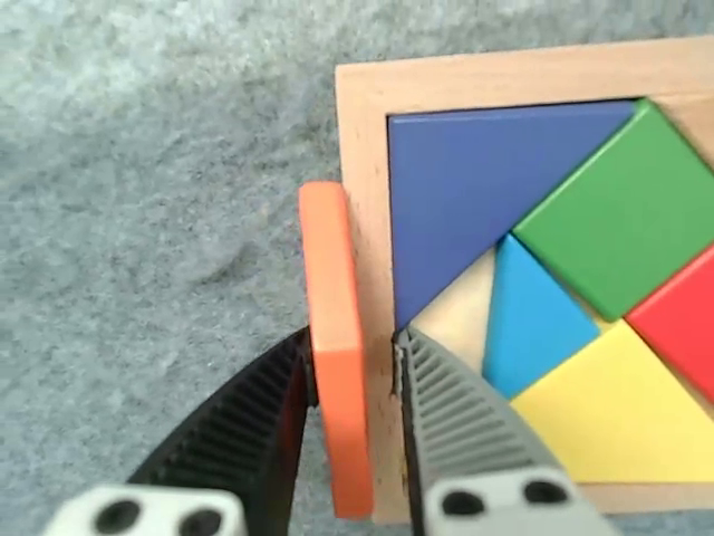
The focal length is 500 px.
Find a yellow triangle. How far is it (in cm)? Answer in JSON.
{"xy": [614, 403], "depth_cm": 12.2}
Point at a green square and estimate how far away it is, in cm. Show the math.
Position in the image: (614, 213)
Edges: (579, 165), (681, 267)
Span in pixels = √((681 − 579)² + (267 − 165)²) = 144 px
Real span ≈ 3.2 cm
Depth = focal length × real span / span in pixels = 500 × 3.2 / 144 = 11.1 cm
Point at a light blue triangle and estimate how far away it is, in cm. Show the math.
Position in the image: (536, 318)
Edges: (485, 347), (556, 281)
Span in pixels = √((556 − 485)² + (347 − 281)²) = 97 px
Real span ≈ 2.3 cm
Depth = focal length × real span / span in pixels = 500 × 2.3 / 97 = 11.9 cm
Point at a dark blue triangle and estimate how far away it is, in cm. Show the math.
Position in the image: (469, 180)
Edges: (423, 114), (519, 220)
Span in pixels = √((519 − 423)² + (220 − 114)²) = 143 px
Real span ≈ 3.1 cm
Depth = focal length × real span / span in pixels = 500 × 3.1 / 143 = 10.8 cm
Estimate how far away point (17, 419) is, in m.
0.139
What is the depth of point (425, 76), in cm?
9.9
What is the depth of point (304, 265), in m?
0.119
